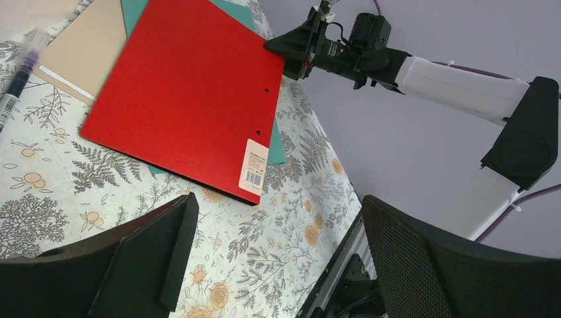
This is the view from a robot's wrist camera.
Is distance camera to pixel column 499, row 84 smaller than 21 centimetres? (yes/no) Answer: no
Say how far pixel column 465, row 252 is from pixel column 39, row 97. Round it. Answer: 36 centimetres
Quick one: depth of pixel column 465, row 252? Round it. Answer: 7 centimetres
